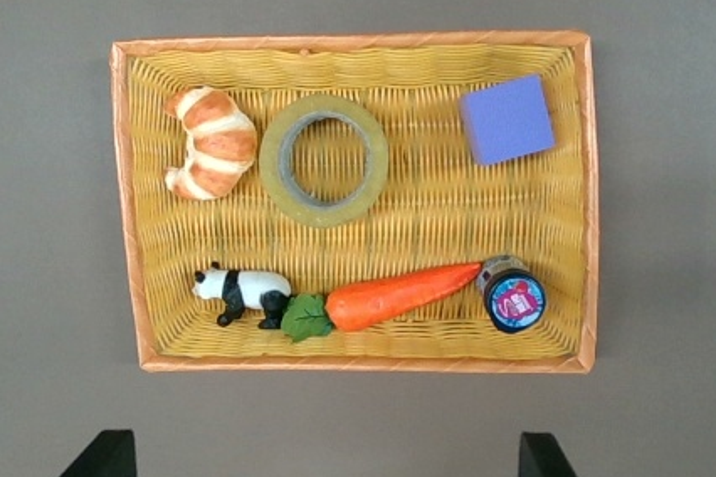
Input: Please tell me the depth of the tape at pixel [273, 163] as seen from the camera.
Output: About 55.2cm
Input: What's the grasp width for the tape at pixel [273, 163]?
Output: About 10.9cm
